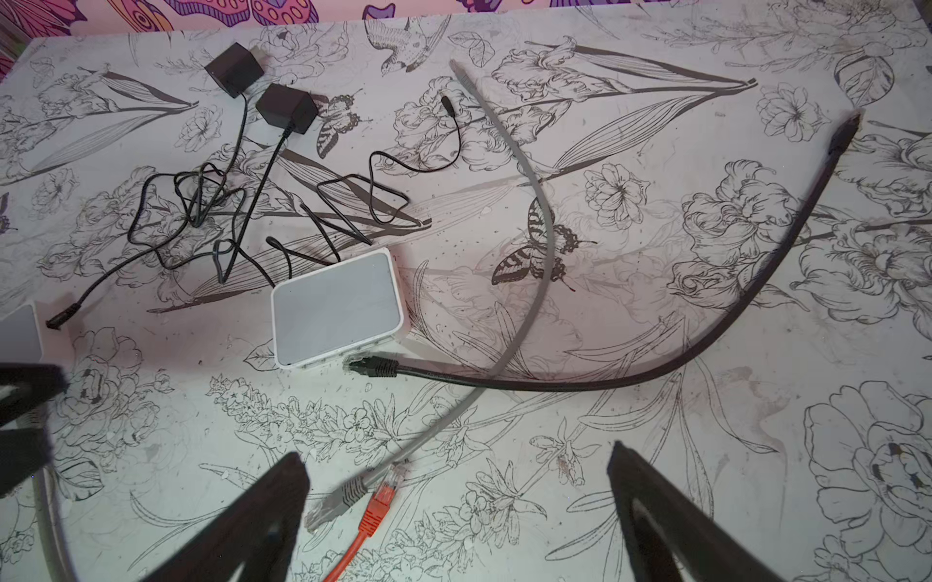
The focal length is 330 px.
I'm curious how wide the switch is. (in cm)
Probably around 7.1 cm.
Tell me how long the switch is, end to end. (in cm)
Looks like 10.4 cm.
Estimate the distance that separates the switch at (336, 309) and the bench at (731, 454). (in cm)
Approximately 29.0 cm.
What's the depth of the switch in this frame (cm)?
I'd say 25.9 cm.
